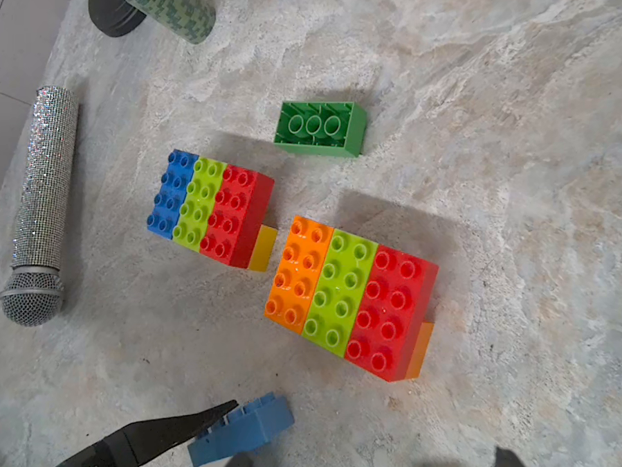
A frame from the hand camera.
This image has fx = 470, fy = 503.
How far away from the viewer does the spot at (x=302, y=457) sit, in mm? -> Roughly 323 millimeters.
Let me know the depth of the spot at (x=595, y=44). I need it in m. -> Roughly 0.254 meters.
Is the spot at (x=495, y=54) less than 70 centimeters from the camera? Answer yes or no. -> Yes.
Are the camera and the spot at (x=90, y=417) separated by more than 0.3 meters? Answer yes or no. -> Yes.
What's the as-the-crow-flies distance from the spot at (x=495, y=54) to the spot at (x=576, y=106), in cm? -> Roughly 6.4 centimeters.
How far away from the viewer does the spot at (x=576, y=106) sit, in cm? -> Roughly 25.5 centimeters.
